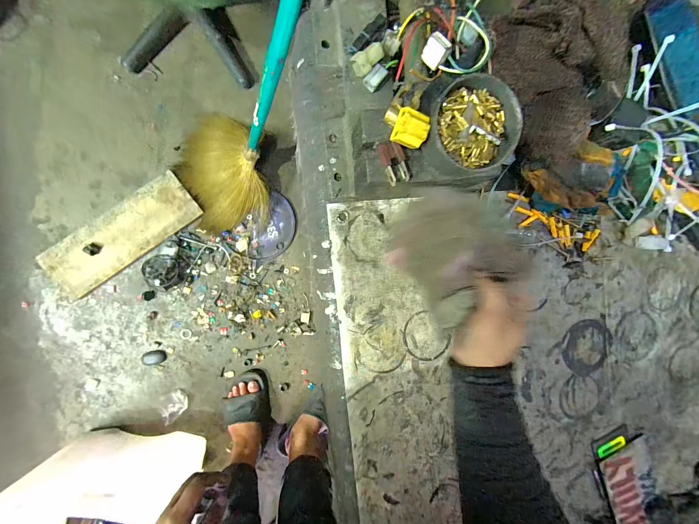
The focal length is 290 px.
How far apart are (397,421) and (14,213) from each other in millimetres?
1443

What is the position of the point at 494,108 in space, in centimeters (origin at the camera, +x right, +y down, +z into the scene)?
(13.2, -14.0, 26.7)

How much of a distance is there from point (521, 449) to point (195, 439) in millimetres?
948

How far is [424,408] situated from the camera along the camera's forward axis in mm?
405

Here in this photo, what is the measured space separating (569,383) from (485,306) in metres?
0.292

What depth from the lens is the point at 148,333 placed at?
0.862 m

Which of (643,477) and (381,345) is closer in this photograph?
(381,345)

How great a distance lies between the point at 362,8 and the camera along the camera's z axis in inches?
13.16

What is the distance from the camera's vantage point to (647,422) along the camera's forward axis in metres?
0.462

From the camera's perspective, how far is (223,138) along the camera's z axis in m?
0.837

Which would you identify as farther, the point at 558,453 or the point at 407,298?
the point at 558,453

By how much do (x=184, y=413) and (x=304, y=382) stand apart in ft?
1.195

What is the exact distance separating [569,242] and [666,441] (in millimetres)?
383

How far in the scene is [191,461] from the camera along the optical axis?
2.869 ft

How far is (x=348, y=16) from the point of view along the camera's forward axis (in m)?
0.333

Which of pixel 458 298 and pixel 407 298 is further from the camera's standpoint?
pixel 407 298

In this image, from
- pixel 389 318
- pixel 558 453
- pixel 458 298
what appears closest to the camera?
pixel 458 298

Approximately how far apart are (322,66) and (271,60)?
0.428 feet

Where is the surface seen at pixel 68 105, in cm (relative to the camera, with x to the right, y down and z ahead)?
(-75.3, -42.0, 78.7)

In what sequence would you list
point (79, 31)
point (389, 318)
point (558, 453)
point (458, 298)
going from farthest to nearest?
1. point (79, 31)
2. point (558, 453)
3. point (389, 318)
4. point (458, 298)

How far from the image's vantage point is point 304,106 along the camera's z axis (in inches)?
14.87

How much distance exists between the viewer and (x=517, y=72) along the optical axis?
319 millimetres

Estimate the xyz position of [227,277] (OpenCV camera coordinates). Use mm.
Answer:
(-364, 47, 877)
